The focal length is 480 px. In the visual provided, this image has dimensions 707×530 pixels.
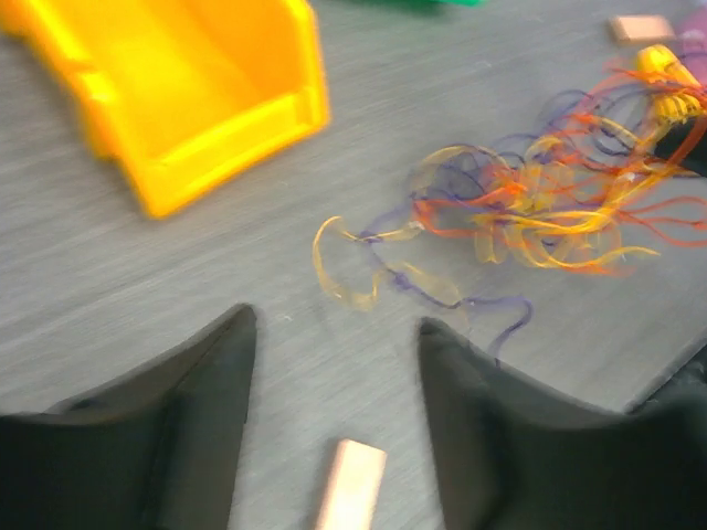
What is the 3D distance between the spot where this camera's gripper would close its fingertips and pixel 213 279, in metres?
0.140

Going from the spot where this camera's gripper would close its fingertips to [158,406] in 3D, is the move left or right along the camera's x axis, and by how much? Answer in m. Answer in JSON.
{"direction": "left", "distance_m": 0.025}

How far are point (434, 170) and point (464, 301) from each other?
0.322ft

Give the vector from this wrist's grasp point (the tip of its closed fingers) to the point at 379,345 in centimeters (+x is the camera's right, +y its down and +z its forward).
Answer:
(2.1, 3.0, 14.4)

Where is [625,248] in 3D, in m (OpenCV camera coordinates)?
(0.227, -0.013, 0.399)

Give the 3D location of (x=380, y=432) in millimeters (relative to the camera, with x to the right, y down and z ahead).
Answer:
(16, 97, 277)

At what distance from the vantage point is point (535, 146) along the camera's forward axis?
1.299 feet

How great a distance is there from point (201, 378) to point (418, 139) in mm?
295

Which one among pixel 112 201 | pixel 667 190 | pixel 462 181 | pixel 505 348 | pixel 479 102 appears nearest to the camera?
pixel 112 201

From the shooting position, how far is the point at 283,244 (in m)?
0.289

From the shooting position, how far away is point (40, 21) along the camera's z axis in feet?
0.643

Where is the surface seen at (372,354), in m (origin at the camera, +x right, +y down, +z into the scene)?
(0.012, 0.055, 0.290)

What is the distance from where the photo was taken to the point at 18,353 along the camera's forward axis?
8.80 inches

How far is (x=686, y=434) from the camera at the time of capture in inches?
1.51

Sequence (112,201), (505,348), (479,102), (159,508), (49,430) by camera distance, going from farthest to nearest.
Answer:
(479,102), (505,348), (112,201), (159,508), (49,430)

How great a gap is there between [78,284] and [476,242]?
25.3 cm

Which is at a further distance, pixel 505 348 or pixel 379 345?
pixel 505 348

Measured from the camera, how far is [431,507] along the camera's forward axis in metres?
0.275

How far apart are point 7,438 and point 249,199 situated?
0.256 metres

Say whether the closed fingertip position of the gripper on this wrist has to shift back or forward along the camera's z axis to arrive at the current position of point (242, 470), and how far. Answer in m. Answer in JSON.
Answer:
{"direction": "forward", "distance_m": 0.095}

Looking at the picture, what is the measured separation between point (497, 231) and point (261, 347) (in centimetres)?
19.4

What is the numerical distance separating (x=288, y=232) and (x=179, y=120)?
0.094m

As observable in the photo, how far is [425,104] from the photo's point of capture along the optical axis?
36.6 cm

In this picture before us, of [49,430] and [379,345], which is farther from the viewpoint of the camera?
[379,345]

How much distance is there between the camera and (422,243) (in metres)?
0.327

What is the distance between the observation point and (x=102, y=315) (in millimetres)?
241

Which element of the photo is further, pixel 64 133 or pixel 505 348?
pixel 505 348
